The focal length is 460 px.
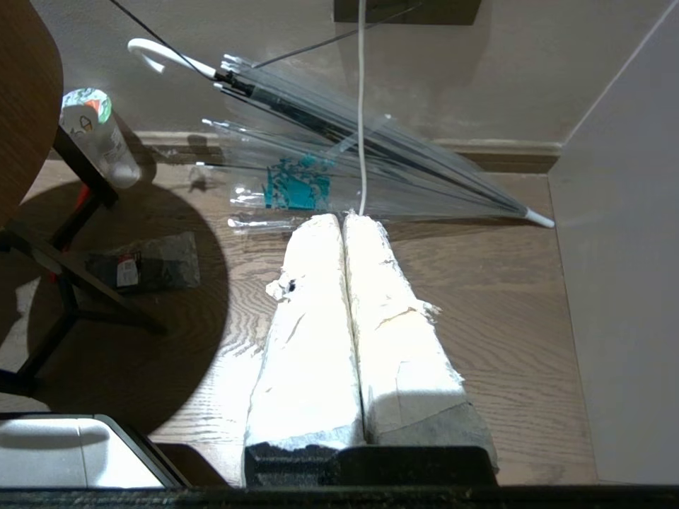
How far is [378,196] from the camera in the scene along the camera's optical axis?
0.73 m

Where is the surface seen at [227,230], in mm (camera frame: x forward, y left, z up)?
(827, 209, 44)

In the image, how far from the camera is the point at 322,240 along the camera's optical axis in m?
0.11

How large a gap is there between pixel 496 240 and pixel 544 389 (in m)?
0.27

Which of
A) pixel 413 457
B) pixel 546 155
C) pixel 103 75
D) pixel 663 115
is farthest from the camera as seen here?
pixel 546 155

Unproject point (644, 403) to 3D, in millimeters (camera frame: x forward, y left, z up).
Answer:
(609, -390, -191)

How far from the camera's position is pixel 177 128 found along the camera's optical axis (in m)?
0.81

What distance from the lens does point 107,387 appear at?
2.351 feet

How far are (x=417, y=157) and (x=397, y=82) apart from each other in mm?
117

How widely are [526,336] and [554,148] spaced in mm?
343

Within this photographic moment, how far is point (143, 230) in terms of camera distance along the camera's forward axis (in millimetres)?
820

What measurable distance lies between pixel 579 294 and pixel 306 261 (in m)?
0.79

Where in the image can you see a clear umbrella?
[341,151]

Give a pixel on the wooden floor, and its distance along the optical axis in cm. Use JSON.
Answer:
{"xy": [497, 312], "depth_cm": 80.4}

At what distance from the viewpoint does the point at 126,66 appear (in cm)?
66.9

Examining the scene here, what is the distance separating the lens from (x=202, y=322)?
76.1cm

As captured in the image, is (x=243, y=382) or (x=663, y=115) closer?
(x=663, y=115)

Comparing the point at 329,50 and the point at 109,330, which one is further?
the point at 109,330

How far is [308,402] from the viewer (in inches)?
2.90
